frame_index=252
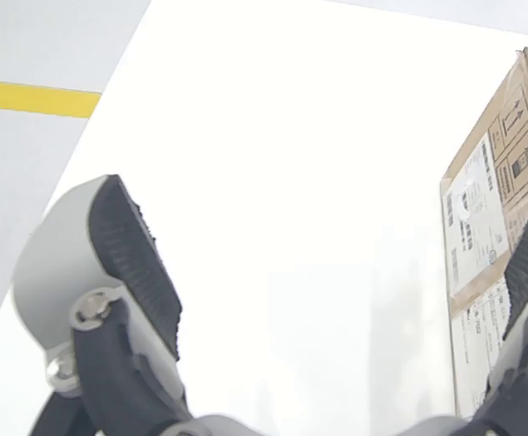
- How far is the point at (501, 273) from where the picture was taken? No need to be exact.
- 23 cm
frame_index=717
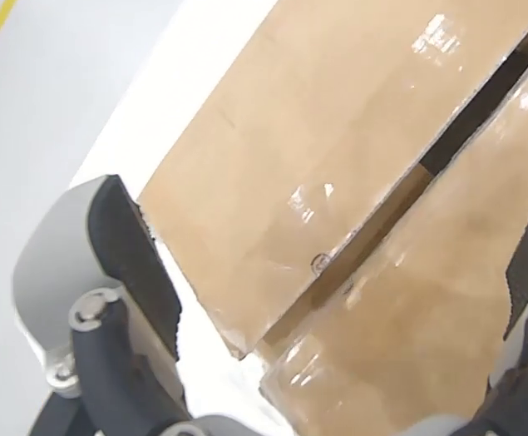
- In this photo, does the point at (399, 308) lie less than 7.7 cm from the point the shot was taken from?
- nope
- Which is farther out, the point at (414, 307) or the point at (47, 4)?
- the point at (47, 4)
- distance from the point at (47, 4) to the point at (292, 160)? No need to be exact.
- 218 cm
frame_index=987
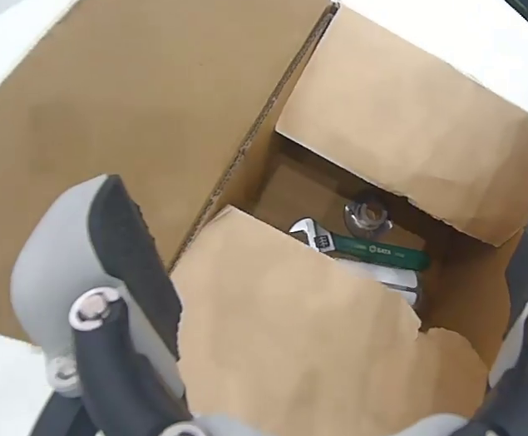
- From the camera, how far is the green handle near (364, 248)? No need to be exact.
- 40 cm
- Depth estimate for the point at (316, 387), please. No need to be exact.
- 25 cm
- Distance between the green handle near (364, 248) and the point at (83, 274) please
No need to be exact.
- 35 cm
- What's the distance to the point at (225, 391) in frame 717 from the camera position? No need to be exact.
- 34 cm
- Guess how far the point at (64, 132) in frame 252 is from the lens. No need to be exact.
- 116 cm
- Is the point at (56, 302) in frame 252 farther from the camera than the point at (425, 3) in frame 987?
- nope
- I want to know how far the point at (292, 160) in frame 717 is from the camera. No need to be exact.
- 20 cm
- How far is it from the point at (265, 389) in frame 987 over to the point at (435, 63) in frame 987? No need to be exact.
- 28 cm
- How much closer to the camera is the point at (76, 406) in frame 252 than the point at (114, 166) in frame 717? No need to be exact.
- 31 cm
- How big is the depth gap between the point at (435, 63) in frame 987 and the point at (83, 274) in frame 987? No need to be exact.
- 22 cm
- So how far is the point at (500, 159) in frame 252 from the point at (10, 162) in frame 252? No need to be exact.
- 119 cm
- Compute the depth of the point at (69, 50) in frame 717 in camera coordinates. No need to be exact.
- 174 cm
